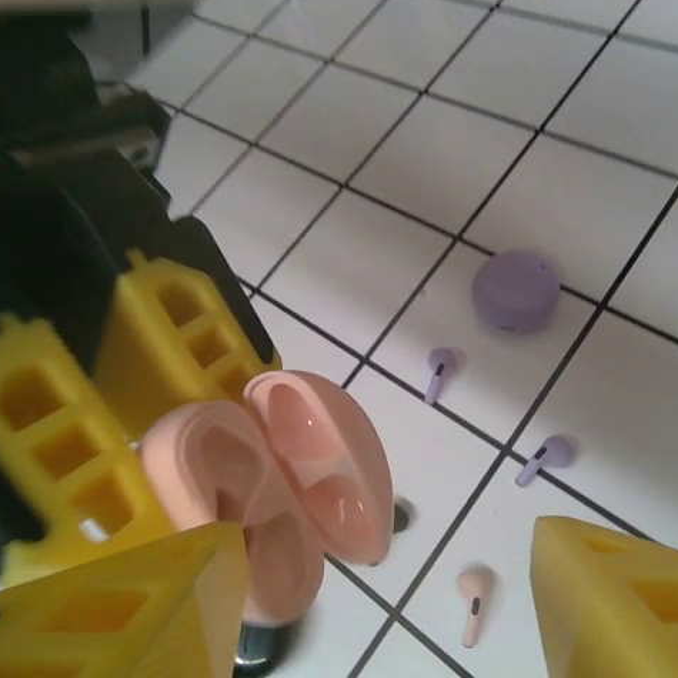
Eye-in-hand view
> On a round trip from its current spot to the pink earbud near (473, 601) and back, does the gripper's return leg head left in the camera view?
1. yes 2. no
1
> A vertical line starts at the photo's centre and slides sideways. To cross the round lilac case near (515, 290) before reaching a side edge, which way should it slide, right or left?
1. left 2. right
2
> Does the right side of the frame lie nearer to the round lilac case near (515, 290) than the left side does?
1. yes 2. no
1
